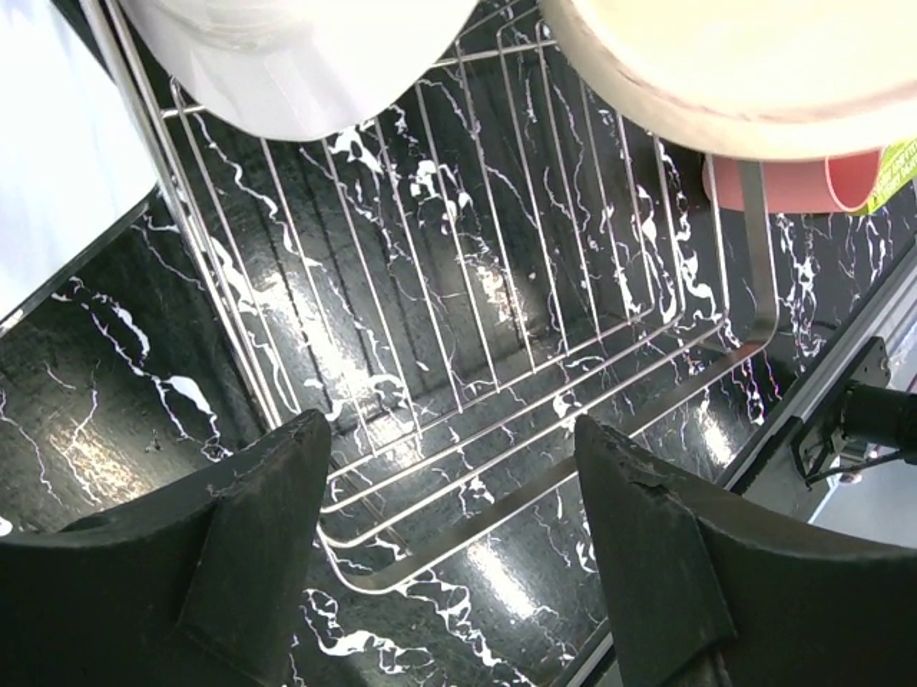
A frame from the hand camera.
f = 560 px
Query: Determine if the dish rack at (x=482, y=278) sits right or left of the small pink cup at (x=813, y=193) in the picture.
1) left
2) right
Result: 1)
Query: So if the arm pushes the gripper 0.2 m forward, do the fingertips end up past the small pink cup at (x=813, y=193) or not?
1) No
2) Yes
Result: 1)
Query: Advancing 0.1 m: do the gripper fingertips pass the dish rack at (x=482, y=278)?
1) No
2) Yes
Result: 1)
